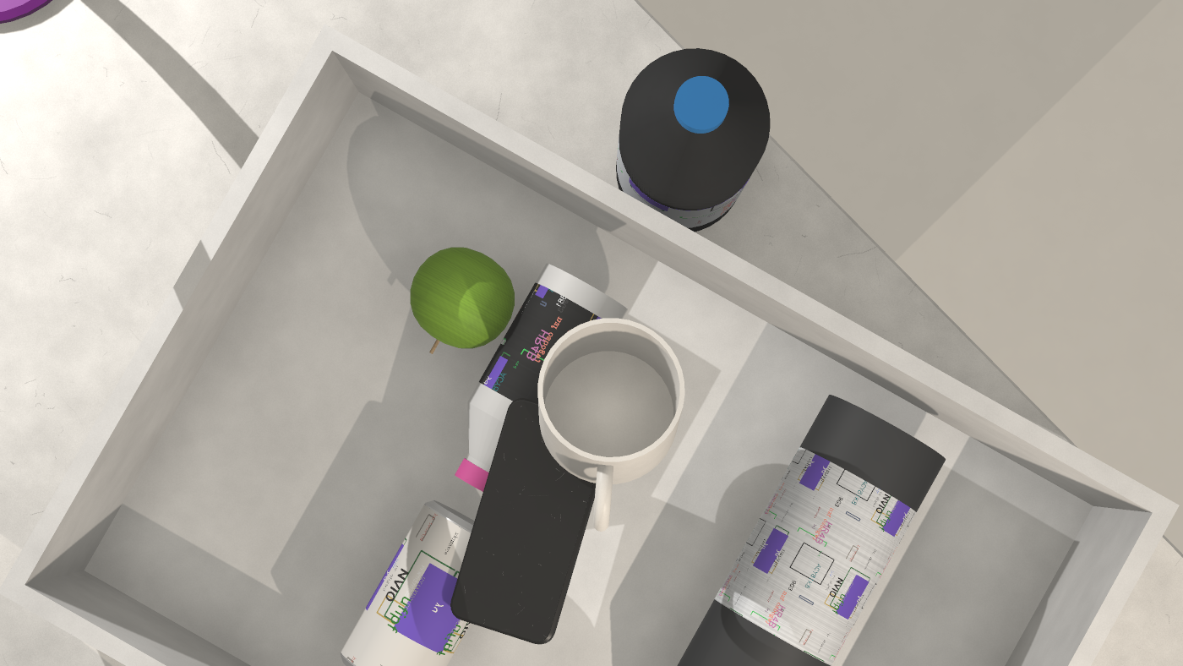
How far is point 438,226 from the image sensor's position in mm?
1596

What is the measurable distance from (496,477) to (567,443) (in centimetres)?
11.6

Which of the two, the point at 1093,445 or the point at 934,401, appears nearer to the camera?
the point at 934,401

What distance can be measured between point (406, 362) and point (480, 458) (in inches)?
3.75

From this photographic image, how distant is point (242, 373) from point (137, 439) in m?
0.105

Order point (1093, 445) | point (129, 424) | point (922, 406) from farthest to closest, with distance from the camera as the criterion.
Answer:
point (1093, 445) > point (922, 406) > point (129, 424)

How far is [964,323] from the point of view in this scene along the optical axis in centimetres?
254.0

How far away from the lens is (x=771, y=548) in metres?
1.510

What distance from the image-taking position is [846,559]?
1.500 metres

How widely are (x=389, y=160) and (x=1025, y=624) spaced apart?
53.6cm

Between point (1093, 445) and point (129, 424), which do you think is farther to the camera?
point (1093, 445)

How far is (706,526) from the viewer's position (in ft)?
5.205

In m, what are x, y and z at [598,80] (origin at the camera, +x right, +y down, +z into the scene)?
(0.005, -0.174, 1.604)

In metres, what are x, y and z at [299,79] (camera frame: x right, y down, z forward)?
(-0.179, -0.156, 1.433)

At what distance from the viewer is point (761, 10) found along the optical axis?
2557 millimetres

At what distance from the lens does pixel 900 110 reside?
2.552 meters

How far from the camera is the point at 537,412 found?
151.2cm
